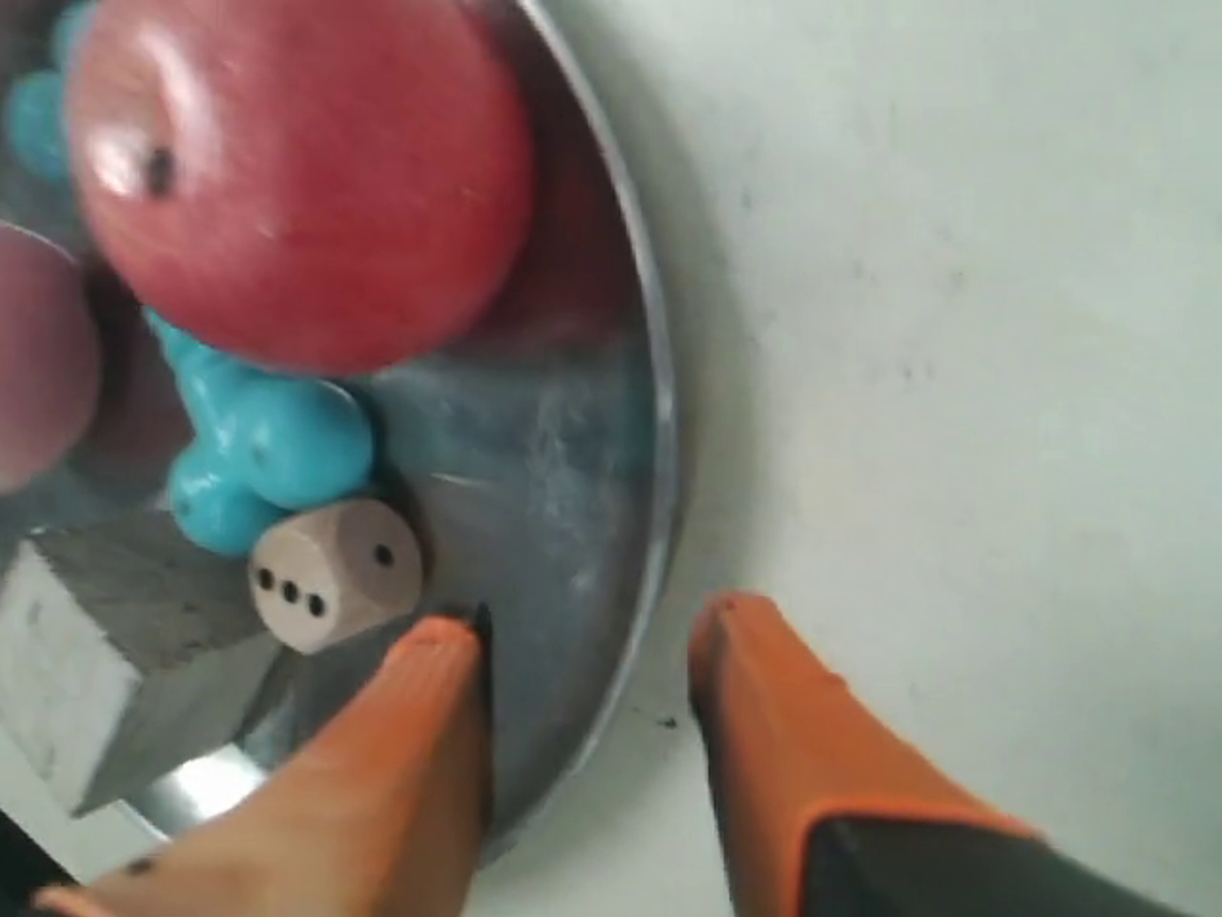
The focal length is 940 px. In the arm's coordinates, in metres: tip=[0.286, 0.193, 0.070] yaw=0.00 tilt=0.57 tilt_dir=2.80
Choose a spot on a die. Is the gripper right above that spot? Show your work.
Die: at (337, 572)
Where the gripper would land: (809, 525)
Offset right in the image ~ -0.090 m
Offset up in the image ~ -0.016 m
Image right, in the arm's axes = (cos(yaw), sin(yaw)) = (cos(0.00), sin(0.00)) = (1.000, 0.000)
Image up, in the arm's axes = (-sin(yaw), cos(yaw)) = (0.000, 1.000)
Move = offset right * image right + offset up * image up = -0.090 * (1.000, 0.000) + (-0.016) * (0.000, 1.000) = (-0.090, -0.016) m
Target = tip + move = (0.286, 0.193) + (-0.090, -0.016) = (0.196, 0.177) m
Distance to move = sqrt((-0.090)**2 + (-0.016)**2) = 0.091 m
Lined up (within 0.02 m)? 0.091 >= 0.02, so no
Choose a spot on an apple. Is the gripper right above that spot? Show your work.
Apple: at (302, 170)
Where the gripper would land: (809, 525)
Offset right in the image ~ -0.059 m
Offset up in the image ~ 0.064 m
Image right, in the arm's axes = (cos(yaw), sin(yaw)) = (cos(0.00), sin(0.00)) = (1.000, 0.000)
Image up, in the arm's axes = (-sin(yaw), cos(yaw)) = (0.000, 1.000)
Move = offset right * image right + offset up * image up = -0.059 * (1.000, 0.000) + 0.064 * (0.000, 1.000) = (-0.059, 0.064) m
Target = tip + move = (0.286, 0.193) + (-0.059, 0.064) = (0.227, 0.257) m
Distance to move = sqrt((-0.059)**2 + 0.064**2) = 0.087 m
Lined up (within 0.02 m)? 0.087 >= 0.02, so no
